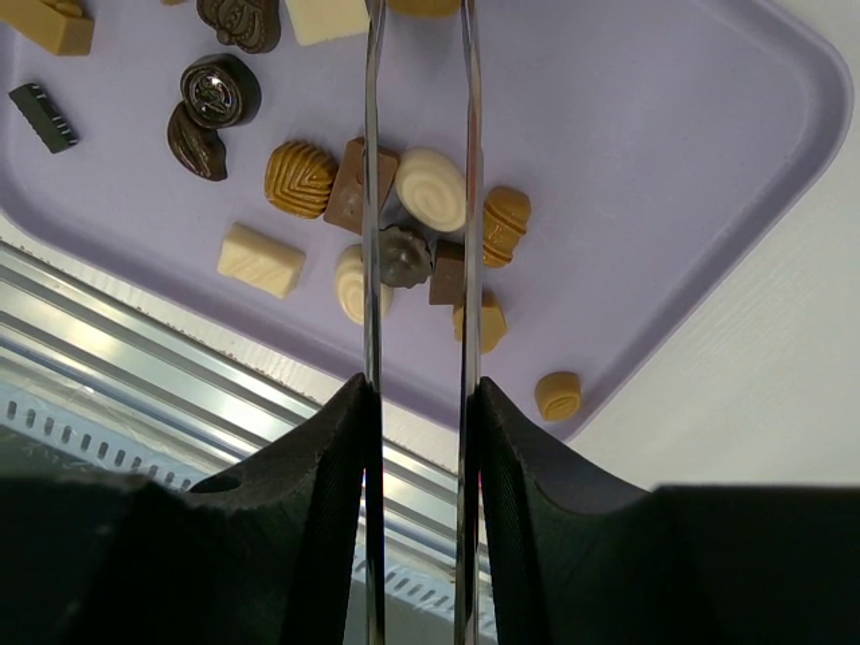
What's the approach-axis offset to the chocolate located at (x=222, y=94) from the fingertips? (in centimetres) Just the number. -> 11.2
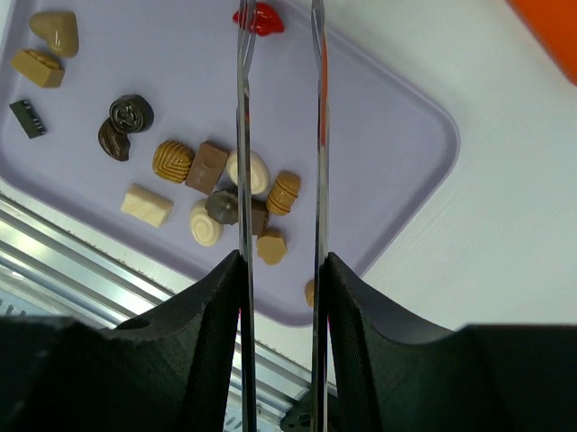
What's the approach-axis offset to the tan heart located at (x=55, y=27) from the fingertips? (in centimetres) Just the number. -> 15.8
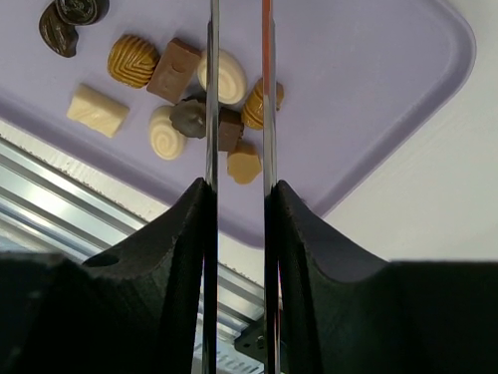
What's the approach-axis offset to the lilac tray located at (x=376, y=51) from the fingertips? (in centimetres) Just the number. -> 11.7
